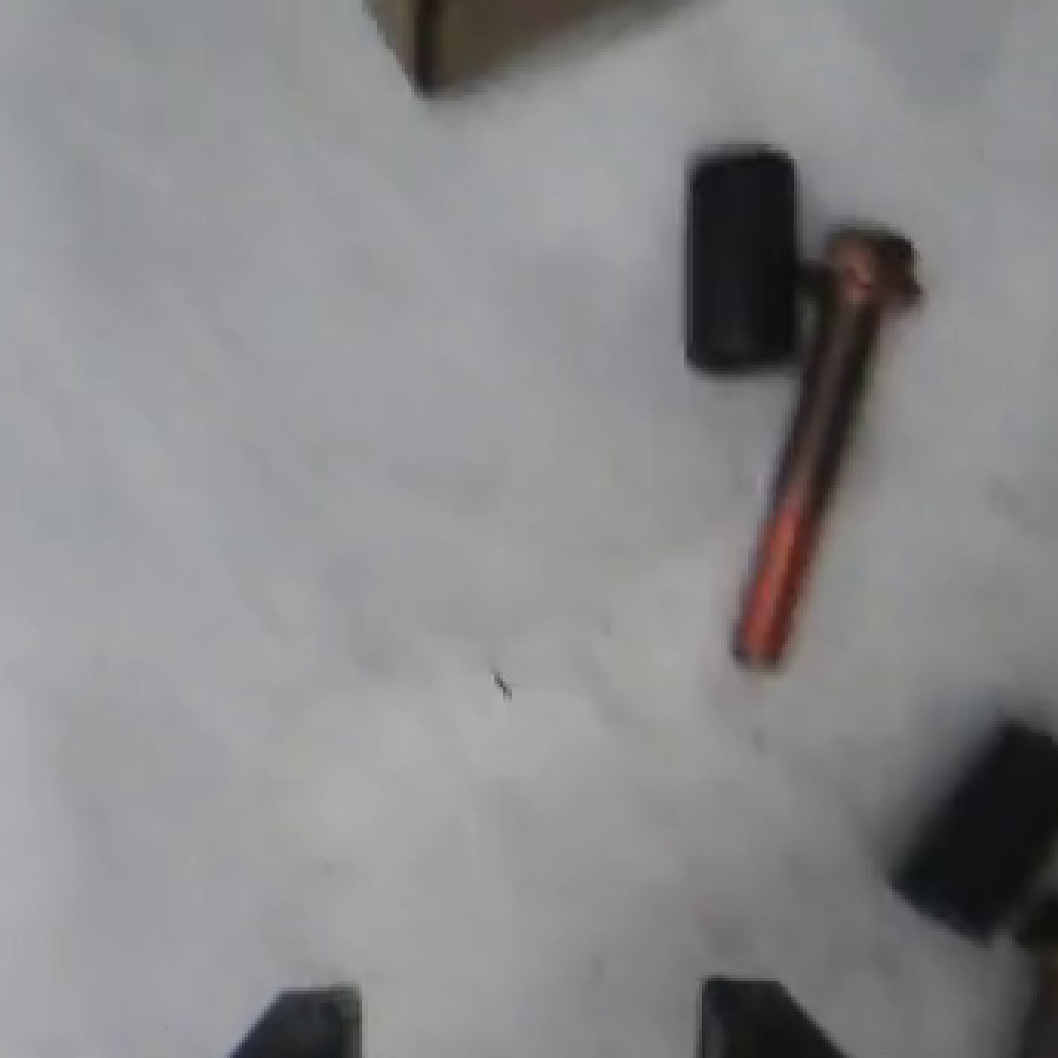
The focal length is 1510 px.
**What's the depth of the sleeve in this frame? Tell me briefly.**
Relative to the camera, the sleeve sits at a depth of 27.0 centimetres.

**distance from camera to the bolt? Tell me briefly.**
Measured from the camera, the bolt is 26.9 centimetres away.

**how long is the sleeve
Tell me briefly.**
Based on the photo, the length of the sleeve is estimated at 3.9 centimetres.

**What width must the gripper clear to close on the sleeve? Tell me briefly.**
The real width of the sleeve is roughly 2.0 centimetres.

